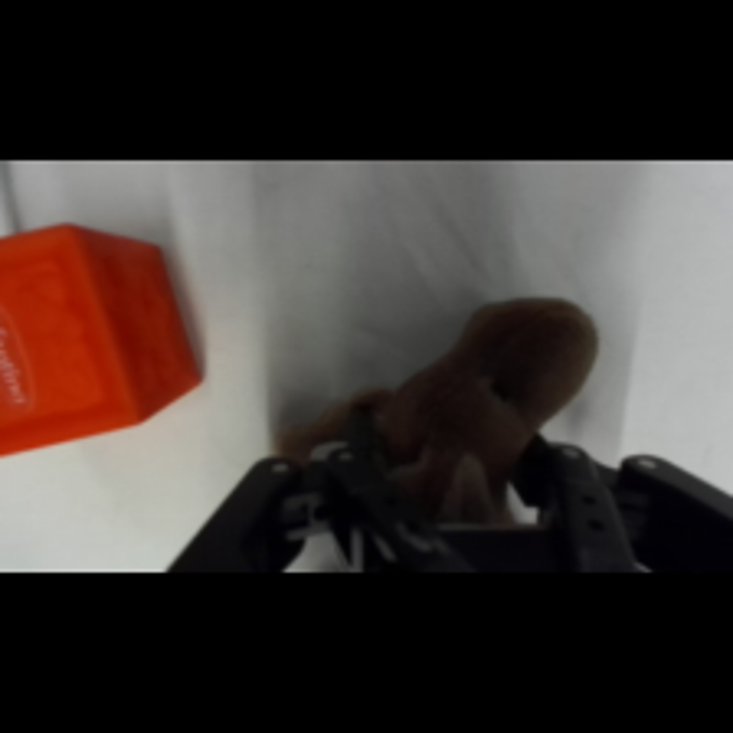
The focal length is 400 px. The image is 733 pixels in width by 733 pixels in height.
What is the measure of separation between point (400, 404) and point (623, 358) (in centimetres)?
10.1

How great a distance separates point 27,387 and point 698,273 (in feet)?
0.75

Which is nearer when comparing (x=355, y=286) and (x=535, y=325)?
(x=535, y=325)

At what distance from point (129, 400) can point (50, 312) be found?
0.093 ft

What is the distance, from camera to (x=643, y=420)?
0.17 m

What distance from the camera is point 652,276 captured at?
0.15 m

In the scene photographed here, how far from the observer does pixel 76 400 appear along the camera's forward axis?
0.336 feet

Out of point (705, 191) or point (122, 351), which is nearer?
point (122, 351)

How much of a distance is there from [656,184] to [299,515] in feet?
0.57

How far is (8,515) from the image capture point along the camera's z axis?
6.28 inches

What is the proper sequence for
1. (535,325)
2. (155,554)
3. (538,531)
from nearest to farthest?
(538,531) → (535,325) → (155,554)

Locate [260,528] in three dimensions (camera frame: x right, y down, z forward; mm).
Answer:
(-24, 36, 90)

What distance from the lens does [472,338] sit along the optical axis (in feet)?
0.42

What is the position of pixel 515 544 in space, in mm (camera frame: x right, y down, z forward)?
(31, 37, 83)

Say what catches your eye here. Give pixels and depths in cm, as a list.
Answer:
- red block (83,335): 10.0 cm
- deer (492,384): 12.2 cm

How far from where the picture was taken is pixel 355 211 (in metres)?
0.14

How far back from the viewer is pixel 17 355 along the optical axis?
0.10 metres

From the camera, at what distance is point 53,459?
0.513 ft
